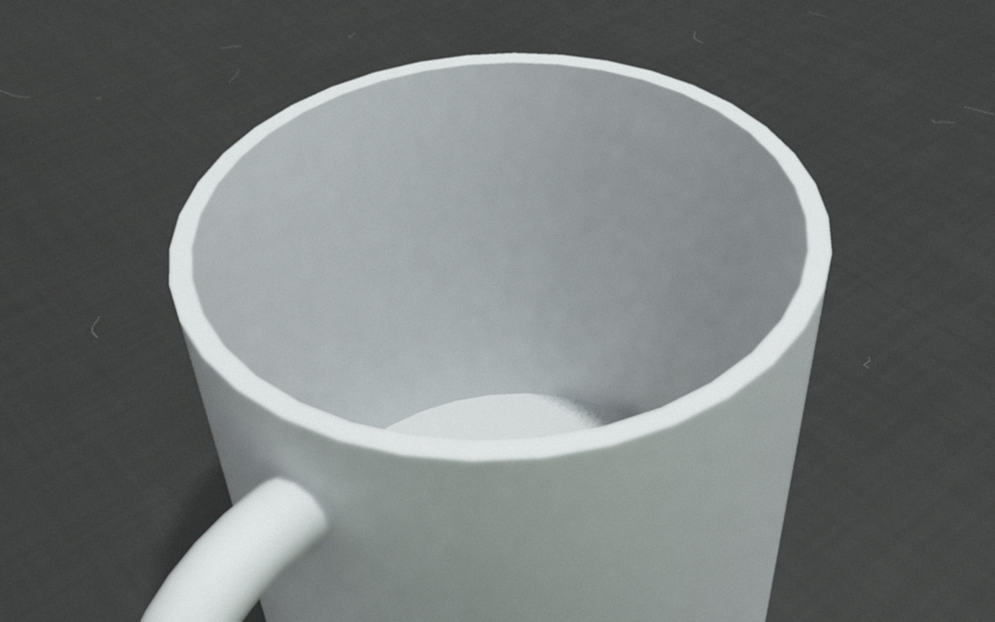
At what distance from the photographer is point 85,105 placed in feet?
1.17

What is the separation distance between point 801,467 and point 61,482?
149mm

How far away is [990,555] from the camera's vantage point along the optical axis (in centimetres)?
22.2

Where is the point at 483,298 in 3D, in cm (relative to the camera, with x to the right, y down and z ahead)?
(-0.3, -0.2, 23.5)

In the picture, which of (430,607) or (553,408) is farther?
(553,408)

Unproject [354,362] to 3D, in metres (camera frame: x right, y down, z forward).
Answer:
(-0.027, 0.010, 0.230)

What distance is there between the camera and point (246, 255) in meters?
0.19

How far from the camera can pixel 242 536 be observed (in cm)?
14.0

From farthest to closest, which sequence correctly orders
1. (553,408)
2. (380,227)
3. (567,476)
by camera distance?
(553,408) > (380,227) > (567,476)

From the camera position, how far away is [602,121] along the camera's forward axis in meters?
0.20

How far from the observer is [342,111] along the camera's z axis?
19.7cm

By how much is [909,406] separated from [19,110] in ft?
0.86

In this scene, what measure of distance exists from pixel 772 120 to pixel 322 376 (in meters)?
0.17

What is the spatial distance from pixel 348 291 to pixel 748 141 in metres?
0.08

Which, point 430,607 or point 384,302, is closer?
point 430,607

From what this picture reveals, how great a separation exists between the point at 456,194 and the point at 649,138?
0.123 ft

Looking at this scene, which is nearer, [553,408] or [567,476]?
[567,476]

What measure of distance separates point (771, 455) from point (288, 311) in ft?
0.29

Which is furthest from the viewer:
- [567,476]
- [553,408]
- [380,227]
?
[553,408]

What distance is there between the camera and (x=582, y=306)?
233mm

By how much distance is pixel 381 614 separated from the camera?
0.525 feet

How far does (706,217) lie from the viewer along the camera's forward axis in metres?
0.20

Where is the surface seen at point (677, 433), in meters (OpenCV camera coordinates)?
(0.021, 0.014, 0.139)
